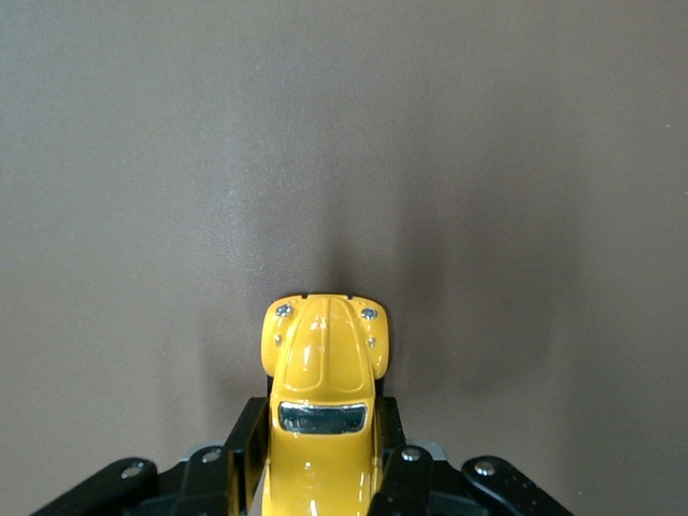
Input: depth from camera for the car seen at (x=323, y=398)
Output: It's 5.4 inches away.
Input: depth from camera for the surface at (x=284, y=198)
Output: It's 6.2 inches away.
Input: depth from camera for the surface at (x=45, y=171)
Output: It's 6.2 inches away.
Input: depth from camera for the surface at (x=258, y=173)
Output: It's 6.2 inches away.
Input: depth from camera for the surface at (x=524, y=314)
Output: It's 6.5 inches away.
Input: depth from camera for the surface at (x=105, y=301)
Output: It's 6.4 inches away.
